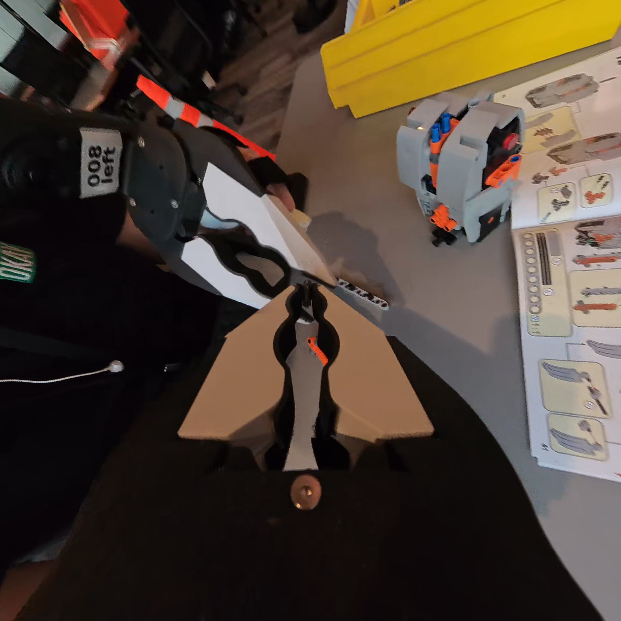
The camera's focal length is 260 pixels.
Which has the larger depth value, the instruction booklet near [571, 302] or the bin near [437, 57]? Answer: bin
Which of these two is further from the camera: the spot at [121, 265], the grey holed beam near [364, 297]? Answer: spot at [121, 265]
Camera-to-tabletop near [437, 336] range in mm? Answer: 233
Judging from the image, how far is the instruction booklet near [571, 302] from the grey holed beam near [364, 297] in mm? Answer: 157
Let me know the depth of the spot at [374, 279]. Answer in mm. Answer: 282
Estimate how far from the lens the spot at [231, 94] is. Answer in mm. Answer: 2374
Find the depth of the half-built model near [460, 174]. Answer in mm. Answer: 164
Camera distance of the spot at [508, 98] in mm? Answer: 277
